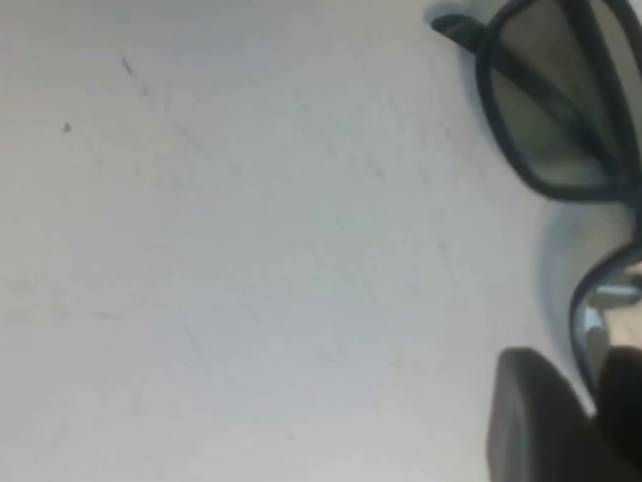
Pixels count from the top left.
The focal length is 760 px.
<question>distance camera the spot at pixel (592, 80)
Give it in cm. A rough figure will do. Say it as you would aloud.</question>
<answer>twenty-four centimetres</answer>
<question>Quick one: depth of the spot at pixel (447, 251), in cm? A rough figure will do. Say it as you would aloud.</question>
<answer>twenty-four centimetres</answer>
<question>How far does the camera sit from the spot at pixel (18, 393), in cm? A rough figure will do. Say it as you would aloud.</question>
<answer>twenty-two centimetres</answer>
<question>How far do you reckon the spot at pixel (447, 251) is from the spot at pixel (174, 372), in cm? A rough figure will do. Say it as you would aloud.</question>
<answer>nine centimetres</answer>
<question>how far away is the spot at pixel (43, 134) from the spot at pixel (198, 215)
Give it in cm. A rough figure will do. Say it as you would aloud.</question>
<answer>five centimetres</answer>
